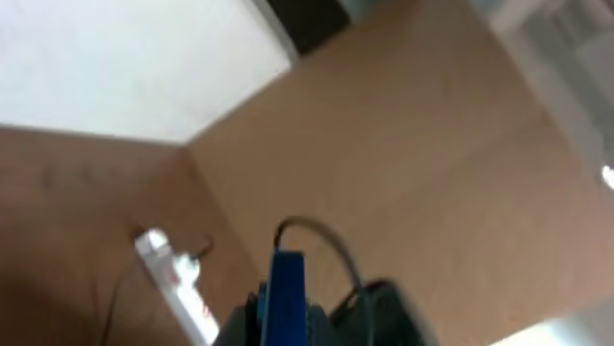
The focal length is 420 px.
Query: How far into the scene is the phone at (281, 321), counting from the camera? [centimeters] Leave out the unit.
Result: 7.6
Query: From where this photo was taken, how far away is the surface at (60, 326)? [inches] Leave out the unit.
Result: 17.4
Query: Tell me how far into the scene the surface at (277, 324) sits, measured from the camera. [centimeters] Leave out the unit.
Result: 7.5
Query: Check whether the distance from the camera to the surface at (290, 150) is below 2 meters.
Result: yes
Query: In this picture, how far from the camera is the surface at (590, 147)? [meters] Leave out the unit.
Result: 3.065
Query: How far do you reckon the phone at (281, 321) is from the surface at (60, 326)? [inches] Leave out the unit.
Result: 18.8
